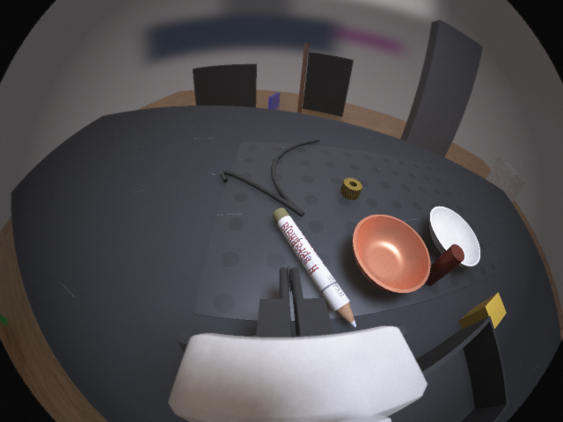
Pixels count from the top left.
Relative to the hand, does the bowl at (391, 254) fall on the left or right?
=> right
Relative to the hand, does the marker at (314, 266) fall on the left or right?
=> right
Relative to the hand, does the cylinder at (445, 264) fall on the left or right?
=> right
Relative to the hand, does the block at (467, 319) fall on the left or right?
=> right
Relative to the hand, does pixel (229, 135) fall on the left or right?
=> left
Relative to the hand, does the gear at (349, 190) fall on the left or right?
=> right
